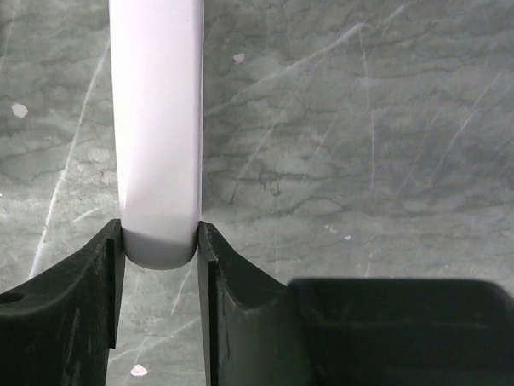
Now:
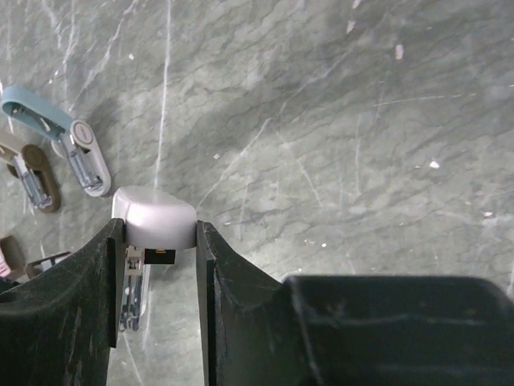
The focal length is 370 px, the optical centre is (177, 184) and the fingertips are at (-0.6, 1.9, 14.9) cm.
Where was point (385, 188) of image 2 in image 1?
[465, 188]
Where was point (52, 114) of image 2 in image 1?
out of view
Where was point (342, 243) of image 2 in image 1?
[372, 240]
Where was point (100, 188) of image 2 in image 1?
out of view
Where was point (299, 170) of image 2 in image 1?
[366, 128]
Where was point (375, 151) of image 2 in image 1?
[485, 135]
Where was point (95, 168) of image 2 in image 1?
out of view
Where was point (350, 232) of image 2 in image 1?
[389, 230]
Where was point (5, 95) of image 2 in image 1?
out of view
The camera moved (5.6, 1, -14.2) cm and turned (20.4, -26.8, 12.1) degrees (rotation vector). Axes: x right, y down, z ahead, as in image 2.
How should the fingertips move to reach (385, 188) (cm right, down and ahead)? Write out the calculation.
In image 1: (465, 188)
Lens distortion: small
Corrected for the turn = (465, 188) rotated by (-20.4, 26.8, -12.1) degrees = (1005, 241)
Shift in x = 1005 − 385 = 620 px
Pixels from centre = 1005 − 177 = 828 px
Depth = (focal length × move right − pixels from centre × move ahead) ÷ shift = (370 × 5.6 − 828 × (-14.2)) ÷ 620 = (2072 − (-11757.6)) ÷ 620 = 13829.6 ÷ 620 = 22.3 cm
Right of the camera = (x − centre x) × depth ÷ focal length = (385 − 177) × 22.3 ÷ 370 = 12.5 cm
Down from the camera = (y − centre y) × depth ÷ focal length = (188 − 184) × 22.3 ÷ 370 = 0.2 cm
From the fingertips = (right, down, depth) − fingertips = (12.5, 0.2, 22.3) − (-0.6, 1.9, 14.9) = (13.1, -1.7, 7.4) cm
If I closed now, would that point be between the fingertips? no
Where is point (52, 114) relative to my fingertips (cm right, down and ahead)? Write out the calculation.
In image 1: out of view, so can't triangulate
Depth by eye ≈ 29.6 cm
Right of the camera = (x − centre x) × depth ÷ focal length = (52 − 177) × 29.6 ÷ 370 = -10.0 cm
Down from the camera = (y − centre y) × depth ÷ focal length = (114 − 184) × 29.6 ÷ 370 = -5.6 cm
From the fingertips = (right, down, depth) − fingertips = (-10.0, -5.6, 29.6) − (-0.6, 1.9, 14.9) = (-9.4, -7.5, 14.7) cm
If I closed now, would that point be between the fingertips? no
